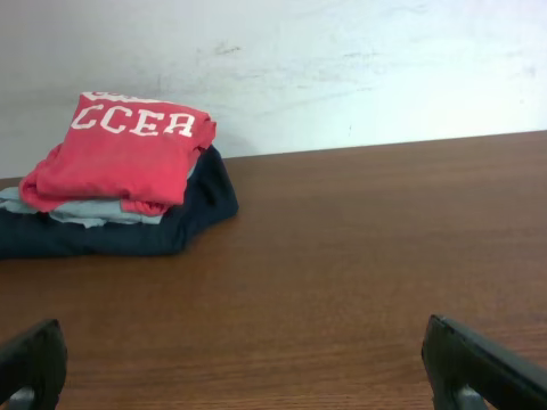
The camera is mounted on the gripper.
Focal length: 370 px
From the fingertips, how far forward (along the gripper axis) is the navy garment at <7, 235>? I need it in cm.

28.2 centimeters forward.

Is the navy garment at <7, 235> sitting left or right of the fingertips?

Left!

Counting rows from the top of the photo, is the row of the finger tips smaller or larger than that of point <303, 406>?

Smaller.

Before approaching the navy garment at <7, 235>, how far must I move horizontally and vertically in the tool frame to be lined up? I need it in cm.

26.8 centimeters left, then 13.8 centimeters down.

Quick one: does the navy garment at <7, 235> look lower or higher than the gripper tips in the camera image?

Higher.

